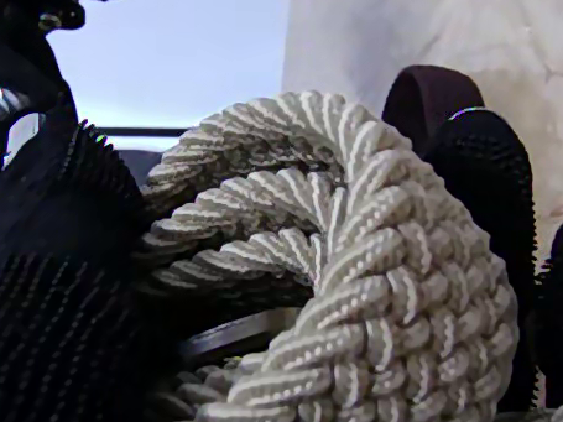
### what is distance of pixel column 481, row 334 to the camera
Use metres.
Roughly 0.078 metres.

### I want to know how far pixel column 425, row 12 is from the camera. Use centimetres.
That's 40.3 centimetres.

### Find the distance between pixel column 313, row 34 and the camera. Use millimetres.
That's 682 millimetres.

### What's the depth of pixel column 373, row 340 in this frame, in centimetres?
The depth is 7.3 centimetres.

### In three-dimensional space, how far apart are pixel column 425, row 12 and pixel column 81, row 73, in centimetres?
Best guess: 69.5 centimetres.

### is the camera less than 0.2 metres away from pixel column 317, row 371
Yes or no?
yes

